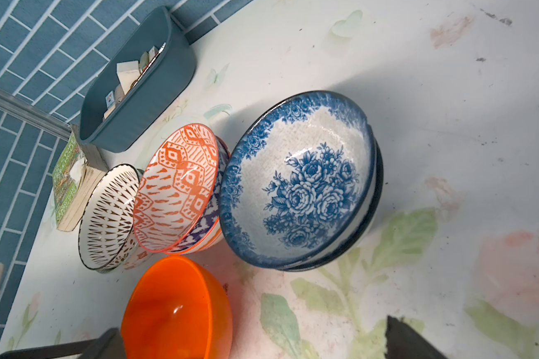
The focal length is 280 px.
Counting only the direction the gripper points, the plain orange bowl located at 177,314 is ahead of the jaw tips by 12.9 cm.
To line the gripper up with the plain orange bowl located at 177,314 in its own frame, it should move 7.3 cm to the left and 15.0 cm down.
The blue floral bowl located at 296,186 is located 15.1 cm from the end effector's fingertips.
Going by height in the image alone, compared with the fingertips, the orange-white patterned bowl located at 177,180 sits higher.
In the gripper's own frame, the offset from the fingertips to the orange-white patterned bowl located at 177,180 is 8.2 cm to the left, 5.4 cm down and 21.5 cm forward.
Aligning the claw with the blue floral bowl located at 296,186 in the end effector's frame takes 3.8 cm to the right and 2.3 cm down.
